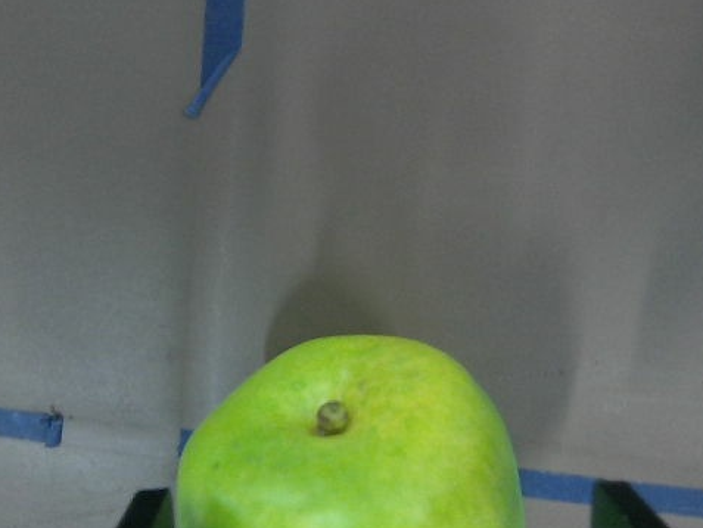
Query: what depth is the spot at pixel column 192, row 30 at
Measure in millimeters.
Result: 173 mm
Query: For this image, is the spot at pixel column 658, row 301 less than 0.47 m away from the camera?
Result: yep
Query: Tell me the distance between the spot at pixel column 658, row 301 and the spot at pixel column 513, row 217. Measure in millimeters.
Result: 48 mm
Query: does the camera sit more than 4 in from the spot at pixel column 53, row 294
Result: yep
